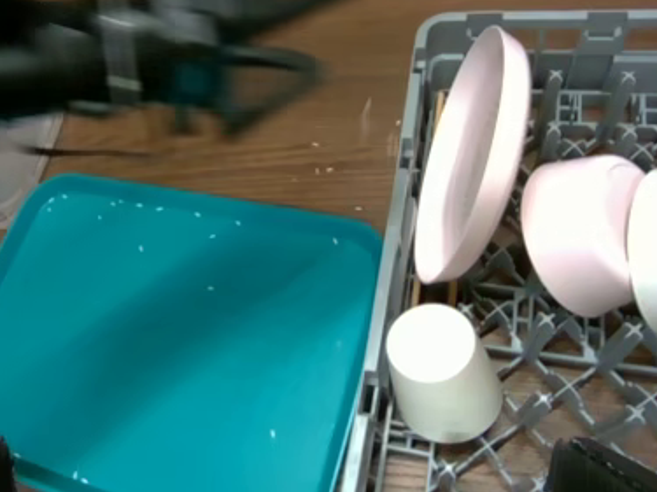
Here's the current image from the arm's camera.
Q: Work out how far the spot at (614,189) is from the camera's viewpoint.
A: 39.6 centimeters
Q: Seen from the camera, which is farther off, the spot at (472,253) or the spot at (559,464)?
A: the spot at (472,253)
Q: Depth reading at the spot at (91,282)?
A: 55.8 centimeters
Q: Quick one: depth of the spot at (13,163)?
A: 61.7 centimeters
Q: what is distance of the spot at (204,91) to the camera
A: 29.0 centimeters
Q: Estimate the camera's range to the spot at (163,345).
A: 51.6 centimeters
Q: In the actual world, the spot at (163,345) is how far from the spot at (13,163)?
A: 29.4 centimeters
